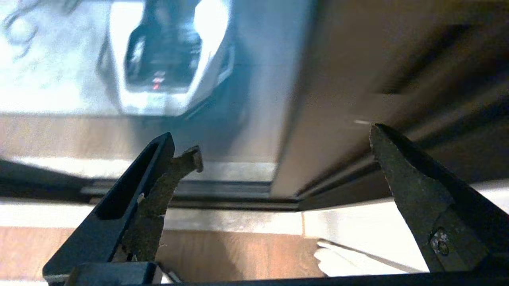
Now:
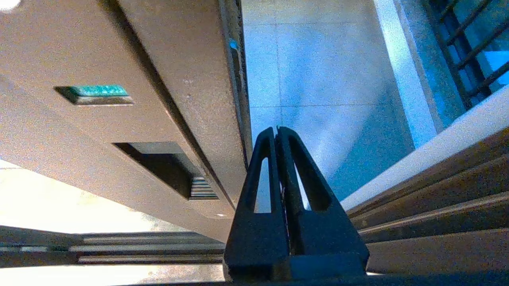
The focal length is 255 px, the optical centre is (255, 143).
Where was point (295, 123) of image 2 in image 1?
hidden
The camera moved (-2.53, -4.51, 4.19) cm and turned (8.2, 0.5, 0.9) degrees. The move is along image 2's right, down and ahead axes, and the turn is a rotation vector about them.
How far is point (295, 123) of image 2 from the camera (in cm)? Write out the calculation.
In image 1: hidden, so can't triangulate
Depth by eye ~ 132.3 cm
